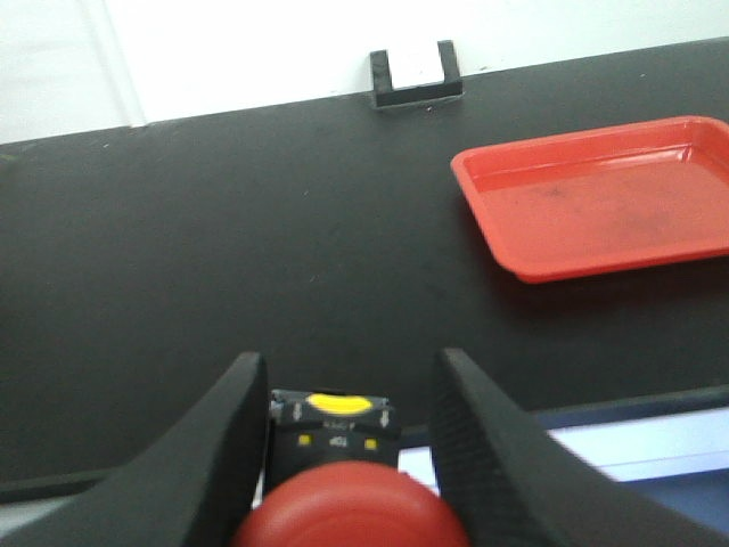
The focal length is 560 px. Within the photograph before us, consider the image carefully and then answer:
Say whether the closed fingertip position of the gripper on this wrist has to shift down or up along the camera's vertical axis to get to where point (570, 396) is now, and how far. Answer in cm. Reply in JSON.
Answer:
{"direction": "down", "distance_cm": 8.2}

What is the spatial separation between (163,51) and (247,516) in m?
1.023

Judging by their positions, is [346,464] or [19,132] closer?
[346,464]

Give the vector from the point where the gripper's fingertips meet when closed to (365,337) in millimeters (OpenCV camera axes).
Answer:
(10, 51, 388)

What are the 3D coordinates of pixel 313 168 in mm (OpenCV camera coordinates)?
(-58, -117, 810)

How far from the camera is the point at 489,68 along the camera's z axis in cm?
103.0

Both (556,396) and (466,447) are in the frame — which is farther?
(556,396)

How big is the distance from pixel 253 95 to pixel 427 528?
102.6 cm

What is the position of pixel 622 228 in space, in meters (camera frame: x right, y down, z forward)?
(0.278, -0.021, 0.585)

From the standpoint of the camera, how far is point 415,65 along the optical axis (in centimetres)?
96.3

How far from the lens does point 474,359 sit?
47.1 centimetres

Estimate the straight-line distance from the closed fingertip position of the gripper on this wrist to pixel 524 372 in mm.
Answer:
368

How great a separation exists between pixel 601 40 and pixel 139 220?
846mm

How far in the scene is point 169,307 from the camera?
0.585 meters

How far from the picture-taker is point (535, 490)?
70mm

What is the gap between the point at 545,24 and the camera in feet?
3.253

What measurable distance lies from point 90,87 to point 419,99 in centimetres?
58.9

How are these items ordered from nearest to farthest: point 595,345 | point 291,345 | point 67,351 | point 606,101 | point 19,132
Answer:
1. point 595,345
2. point 291,345
3. point 67,351
4. point 606,101
5. point 19,132

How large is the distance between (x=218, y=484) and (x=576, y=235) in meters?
0.570

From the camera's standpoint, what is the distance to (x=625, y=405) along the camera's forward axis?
417 mm

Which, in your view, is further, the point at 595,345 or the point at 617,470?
the point at 595,345

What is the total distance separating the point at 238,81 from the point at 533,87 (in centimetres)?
51.8

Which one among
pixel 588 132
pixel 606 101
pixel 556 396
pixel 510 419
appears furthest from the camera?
pixel 606 101

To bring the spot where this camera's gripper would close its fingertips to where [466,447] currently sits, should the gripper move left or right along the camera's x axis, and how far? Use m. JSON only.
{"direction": "right", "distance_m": 0.019}

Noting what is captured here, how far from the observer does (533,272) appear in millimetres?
503

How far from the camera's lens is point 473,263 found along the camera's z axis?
57.4cm

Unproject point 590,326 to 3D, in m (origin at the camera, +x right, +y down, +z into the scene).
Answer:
(0.203, 0.066, 0.484)
